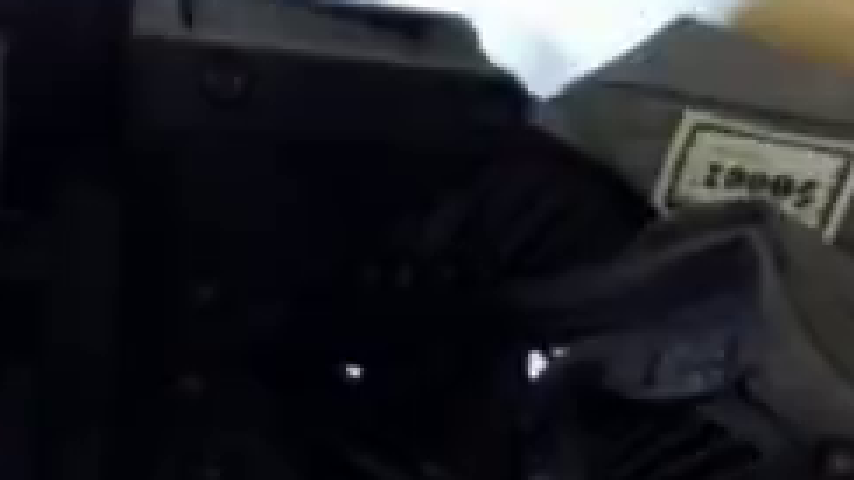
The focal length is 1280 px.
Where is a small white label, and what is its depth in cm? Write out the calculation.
Position in the image: (729, 162)
Edges: (667, 157), (853, 192)
Span in pixels = sqrt((853 - 667)^2 + (192 - 157)^2) = 189 px
Actual span: about 3.2 cm
Distance from the camera = focal length * actual span / span in pixels = 1280 * 3.2 / 189 = 21.7 cm
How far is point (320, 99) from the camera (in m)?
0.17
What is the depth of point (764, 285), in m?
0.20
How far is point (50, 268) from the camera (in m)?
0.16
